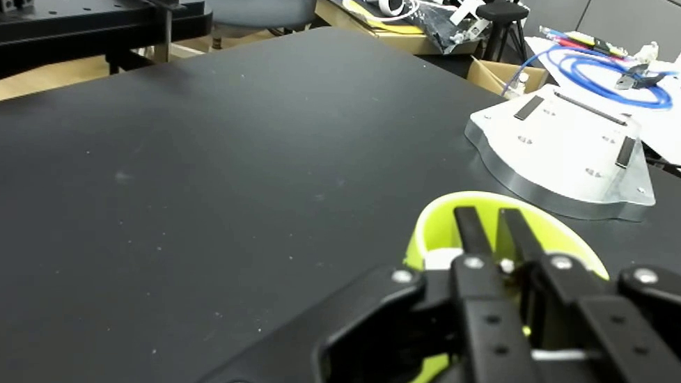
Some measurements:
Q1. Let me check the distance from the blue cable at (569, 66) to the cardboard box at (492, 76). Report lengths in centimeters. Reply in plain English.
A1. Just about 63.2cm.

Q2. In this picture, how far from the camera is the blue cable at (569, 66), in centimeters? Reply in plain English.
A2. It's roughly 92.4cm from the lens.

